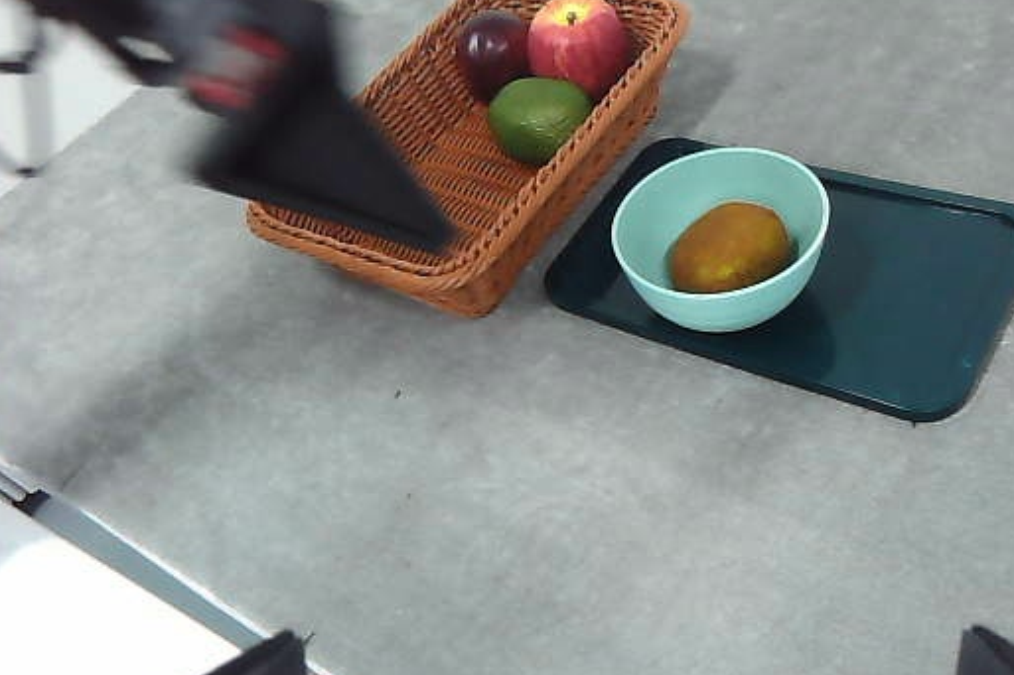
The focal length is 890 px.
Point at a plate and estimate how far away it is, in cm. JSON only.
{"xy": [934, 310], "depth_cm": 49.4}
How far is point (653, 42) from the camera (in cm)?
58.8
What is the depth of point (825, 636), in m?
0.404
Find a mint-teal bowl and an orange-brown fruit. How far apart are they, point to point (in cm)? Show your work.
Mint-teal bowl: pixel (653, 249), depth ≈ 52.6 cm
Orange-brown fruit: pixel (730, 245), depth ≈ 48.9 cm
Offset across the image ≈ 4.2 cm
Depth offset = 52.6 − 48.9 = 3.7 cm
Straight-line distance = √(offset across the image² + depth offset²) = √(4.2² + 3.7²) = 5.6 cm
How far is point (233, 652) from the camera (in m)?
0.463
